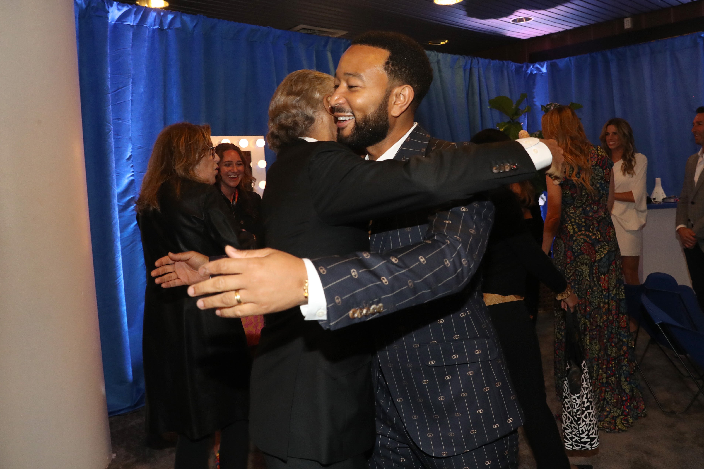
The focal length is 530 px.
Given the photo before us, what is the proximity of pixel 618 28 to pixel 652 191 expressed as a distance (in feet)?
6.62

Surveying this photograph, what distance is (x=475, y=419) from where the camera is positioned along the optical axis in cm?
126

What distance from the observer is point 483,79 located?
6.32m

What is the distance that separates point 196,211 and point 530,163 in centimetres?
160

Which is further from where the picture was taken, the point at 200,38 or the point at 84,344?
the point at 200,38

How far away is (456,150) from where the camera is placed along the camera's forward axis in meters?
1.04

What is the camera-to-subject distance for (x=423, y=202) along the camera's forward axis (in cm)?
101

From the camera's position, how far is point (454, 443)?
1.27 metres

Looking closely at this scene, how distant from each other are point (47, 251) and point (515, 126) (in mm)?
5056

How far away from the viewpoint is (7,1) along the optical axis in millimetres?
2166

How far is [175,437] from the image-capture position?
131 inches

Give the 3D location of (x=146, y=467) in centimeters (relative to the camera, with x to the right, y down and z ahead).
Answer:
(-115, 131, 296)

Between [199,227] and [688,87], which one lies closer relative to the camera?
[199,227]

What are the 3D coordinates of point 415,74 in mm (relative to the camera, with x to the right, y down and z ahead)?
(176, -442, 1447)

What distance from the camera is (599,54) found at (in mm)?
6504

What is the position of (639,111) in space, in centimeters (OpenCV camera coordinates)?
(342, -147, 625)

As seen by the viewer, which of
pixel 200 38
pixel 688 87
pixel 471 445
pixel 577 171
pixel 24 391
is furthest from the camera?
pixel 688 87

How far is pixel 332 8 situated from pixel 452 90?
1.68 meters

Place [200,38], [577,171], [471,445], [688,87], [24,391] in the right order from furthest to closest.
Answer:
[688,87]
[200,38]
[577,171]
[24,391]
[471,445]

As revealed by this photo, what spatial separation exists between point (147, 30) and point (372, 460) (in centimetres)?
360

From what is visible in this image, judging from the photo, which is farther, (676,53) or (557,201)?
(676,53)

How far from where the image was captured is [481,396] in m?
1.27

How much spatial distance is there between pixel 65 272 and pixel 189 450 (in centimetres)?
99
